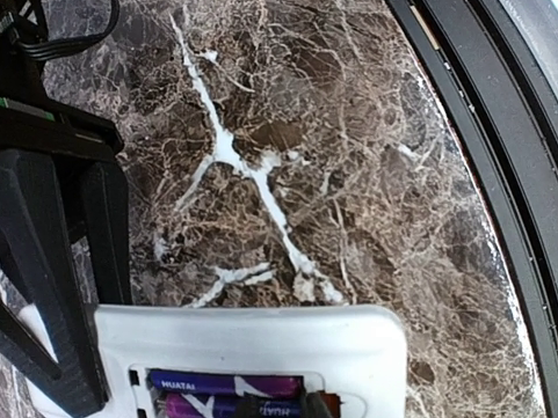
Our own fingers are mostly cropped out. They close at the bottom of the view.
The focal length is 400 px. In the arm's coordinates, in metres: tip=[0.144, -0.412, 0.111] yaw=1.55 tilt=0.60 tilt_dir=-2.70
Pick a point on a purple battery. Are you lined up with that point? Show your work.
Purple battery: at (183, 382)
Where the gripper would land if lowered straight down: (283, 406)
Gap right in the image ≈ -0.028 m
Gap up in the image ≈ 0.004 m
Image right, in the arm's axes = (cos(yaw), sin(yaw)) = (cos(1.55), sin(1.55)) = (0.021, 1.000)
Image up, in the arm's axes = (-sin(yaw), cos(yaw)) = (-1.000, 0.021)
Move = gap right * image right + gap up * image up = -0.028 * (0.021, 1.000) + 0.004 * (-1.000, 0.021) = (-0.005, -0.028) m
Goal = tip + move = (0.144, -0.412) + (-0.005, -0.028) = (0.139, -0.440) m
Length of the move = sqrt((-0.005)^2 + (-0.028)^2) = 0.028 m
Lined up (within 0.02 m)? 0.028 >= 0.02, so no
